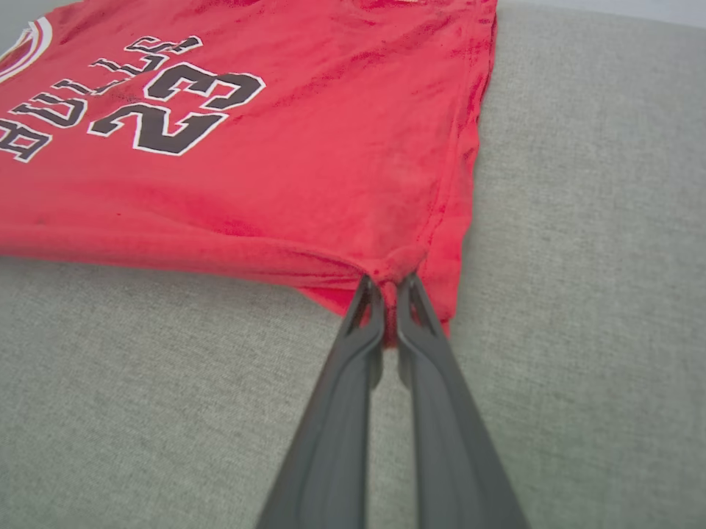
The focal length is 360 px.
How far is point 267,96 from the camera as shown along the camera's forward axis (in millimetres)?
236

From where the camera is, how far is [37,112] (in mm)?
261

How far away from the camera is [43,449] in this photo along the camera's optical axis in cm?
16.4

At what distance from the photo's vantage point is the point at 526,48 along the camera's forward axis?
0.244 m

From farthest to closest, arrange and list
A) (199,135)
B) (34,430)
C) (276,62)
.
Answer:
(276,62)
(199,135)
(34,430)

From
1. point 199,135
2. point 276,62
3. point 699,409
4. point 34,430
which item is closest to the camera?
point 699,409

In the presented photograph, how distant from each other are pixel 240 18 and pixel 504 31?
8.42 inches

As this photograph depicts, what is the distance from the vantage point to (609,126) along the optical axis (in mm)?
194

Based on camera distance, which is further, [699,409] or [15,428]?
[15,428]

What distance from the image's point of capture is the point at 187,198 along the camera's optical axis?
0.195 meters

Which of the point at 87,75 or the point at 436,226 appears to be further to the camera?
the point at 87,75

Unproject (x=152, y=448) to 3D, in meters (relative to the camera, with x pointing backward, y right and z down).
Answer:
(-0.154, -0.083, 0.076)

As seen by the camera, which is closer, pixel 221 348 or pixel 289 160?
pixel 221 348

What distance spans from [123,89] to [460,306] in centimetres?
27.6

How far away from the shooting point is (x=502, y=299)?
15.3cm

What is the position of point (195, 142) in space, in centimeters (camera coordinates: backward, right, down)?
(-22.0, -9.3, -7.2)

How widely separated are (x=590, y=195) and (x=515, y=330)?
86 mm

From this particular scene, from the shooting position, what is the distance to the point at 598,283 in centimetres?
15.0

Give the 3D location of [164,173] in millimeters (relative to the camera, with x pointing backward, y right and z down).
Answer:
(-207, -104, -51)

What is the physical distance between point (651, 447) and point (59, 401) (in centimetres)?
24.8

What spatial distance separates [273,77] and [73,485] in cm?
24.6

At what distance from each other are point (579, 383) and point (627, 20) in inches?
11.59

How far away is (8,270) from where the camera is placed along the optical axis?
20.8 cm
